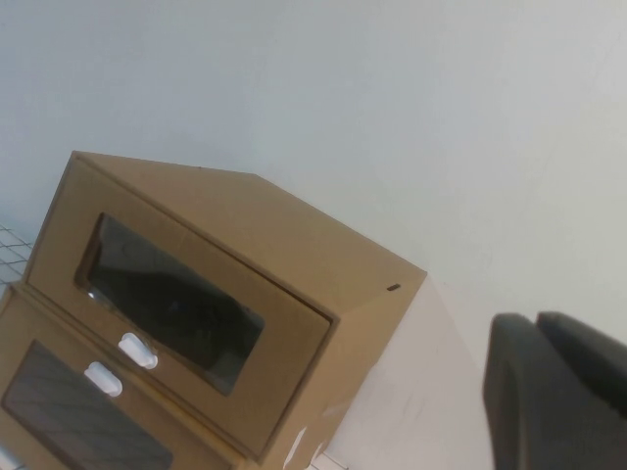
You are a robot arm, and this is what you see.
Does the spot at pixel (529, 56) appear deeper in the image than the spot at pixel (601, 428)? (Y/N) Y.
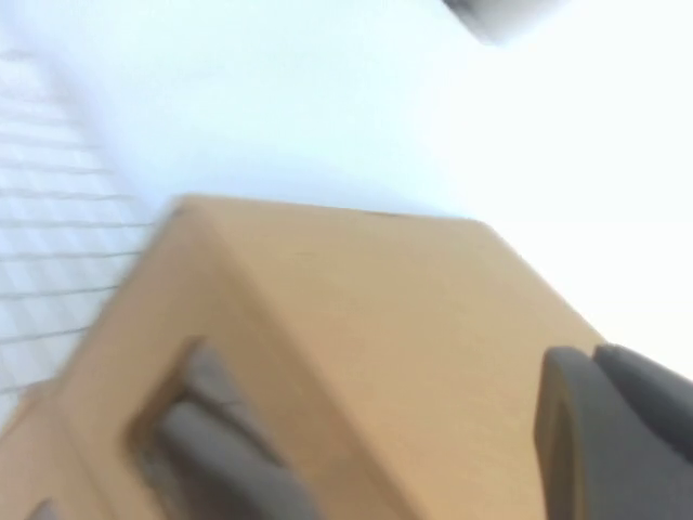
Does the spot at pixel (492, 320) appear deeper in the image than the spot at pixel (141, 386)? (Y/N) Y.
